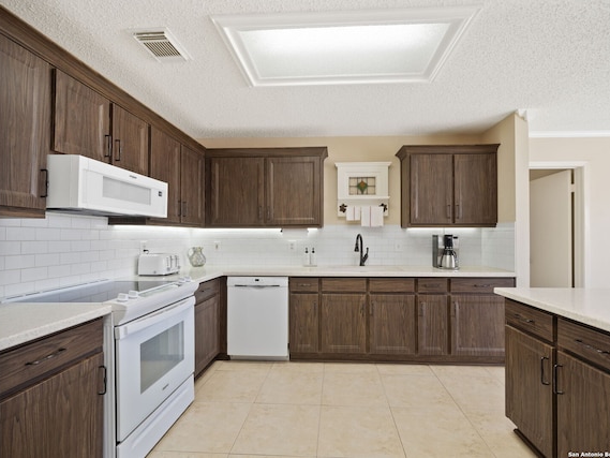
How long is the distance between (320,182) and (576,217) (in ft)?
10.0

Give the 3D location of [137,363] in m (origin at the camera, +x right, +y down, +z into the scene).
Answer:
(-0.91, 0.73, 1.79)

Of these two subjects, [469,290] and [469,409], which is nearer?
[469,409]

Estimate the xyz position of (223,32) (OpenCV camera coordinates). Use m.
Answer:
(-0.47, -1.14, 1.88)

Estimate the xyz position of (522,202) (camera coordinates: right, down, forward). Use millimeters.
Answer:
(2098, -257, 2999)

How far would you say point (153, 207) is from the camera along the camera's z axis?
241cm

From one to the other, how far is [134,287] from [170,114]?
1835 mm

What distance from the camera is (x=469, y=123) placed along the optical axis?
132 inches

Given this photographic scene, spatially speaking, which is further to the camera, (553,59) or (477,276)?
(477,276)

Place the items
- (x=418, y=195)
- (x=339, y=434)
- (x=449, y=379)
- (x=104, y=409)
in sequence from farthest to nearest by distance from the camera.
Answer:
(x=418, y=195)
(x=449, y=379)
(x=339, y=434)
(x=104, y=409)

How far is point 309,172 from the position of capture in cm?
359

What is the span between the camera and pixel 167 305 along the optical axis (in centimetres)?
216

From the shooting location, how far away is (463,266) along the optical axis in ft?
11.9

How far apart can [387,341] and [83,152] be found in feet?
9.59

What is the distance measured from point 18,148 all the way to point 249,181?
2.25 metres

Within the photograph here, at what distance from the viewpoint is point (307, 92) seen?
2.68 metres

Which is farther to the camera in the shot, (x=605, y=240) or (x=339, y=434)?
(x=605, y=240)

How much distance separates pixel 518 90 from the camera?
256 centimetres

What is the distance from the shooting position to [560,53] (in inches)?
79.5

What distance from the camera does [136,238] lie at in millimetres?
3021

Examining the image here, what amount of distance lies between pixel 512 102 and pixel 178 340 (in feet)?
11.2

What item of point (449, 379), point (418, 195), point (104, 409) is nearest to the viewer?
point (104, 409)

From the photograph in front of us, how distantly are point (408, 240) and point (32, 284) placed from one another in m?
3.39
